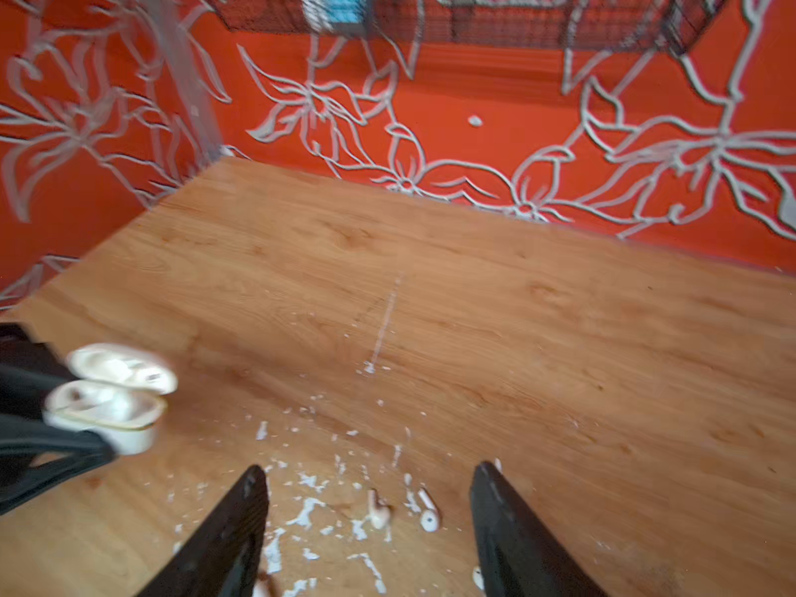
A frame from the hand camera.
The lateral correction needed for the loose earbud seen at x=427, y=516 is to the right.
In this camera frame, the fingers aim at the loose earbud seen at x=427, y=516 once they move down.
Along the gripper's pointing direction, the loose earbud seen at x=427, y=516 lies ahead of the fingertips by 127mm.
